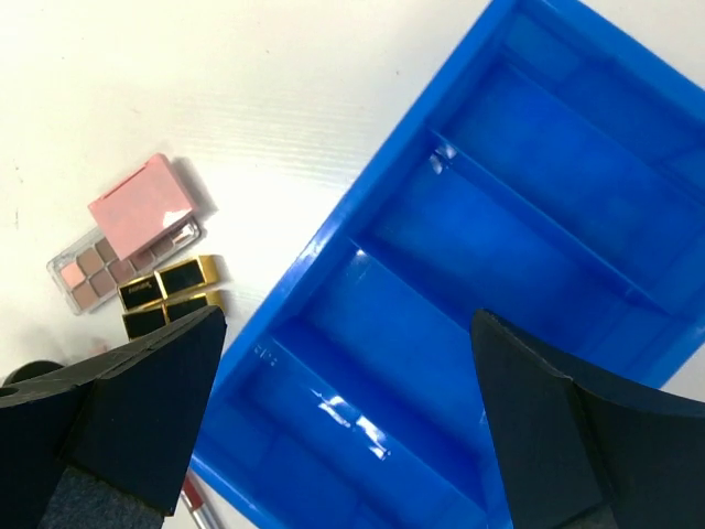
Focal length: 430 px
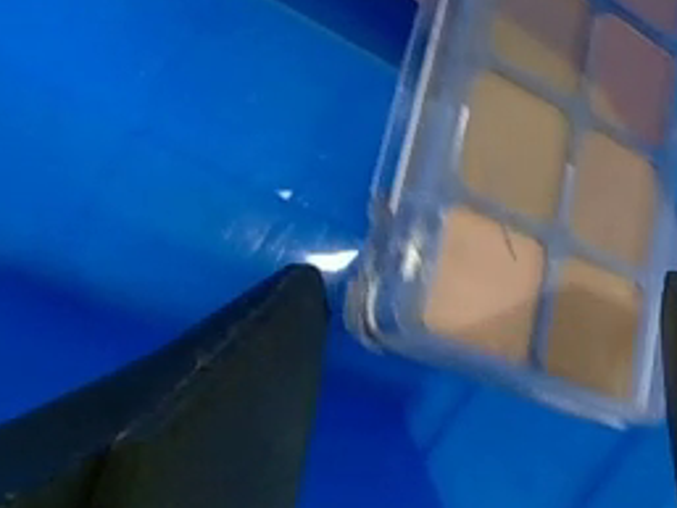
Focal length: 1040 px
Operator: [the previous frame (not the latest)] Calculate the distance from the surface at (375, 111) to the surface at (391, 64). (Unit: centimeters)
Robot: Close to 3.6 centimeters.
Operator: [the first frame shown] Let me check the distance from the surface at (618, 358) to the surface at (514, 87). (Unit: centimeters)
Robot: Straight line: 19.5 centimeters.
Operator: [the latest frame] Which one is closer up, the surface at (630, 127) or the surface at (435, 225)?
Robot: The surface at (435, 225), by the look of it.
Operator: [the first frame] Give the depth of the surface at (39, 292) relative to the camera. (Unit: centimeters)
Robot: I'd estimate 36.7 centimeters.
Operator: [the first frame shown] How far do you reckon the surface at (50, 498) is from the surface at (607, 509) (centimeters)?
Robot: About 9.1 centimeters, straight-line.
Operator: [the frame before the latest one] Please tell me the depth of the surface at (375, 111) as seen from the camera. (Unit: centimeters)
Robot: 32.1 centimeters from the camera.
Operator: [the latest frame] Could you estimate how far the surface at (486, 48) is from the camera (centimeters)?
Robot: 14.0 centimeters, roughly.
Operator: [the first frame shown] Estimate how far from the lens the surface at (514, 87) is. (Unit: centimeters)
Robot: 30.6 centimeters from the camera.
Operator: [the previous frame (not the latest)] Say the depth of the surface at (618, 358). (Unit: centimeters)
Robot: Depth: 26.4 centimeters.
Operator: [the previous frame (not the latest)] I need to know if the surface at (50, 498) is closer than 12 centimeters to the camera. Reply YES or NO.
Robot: YES
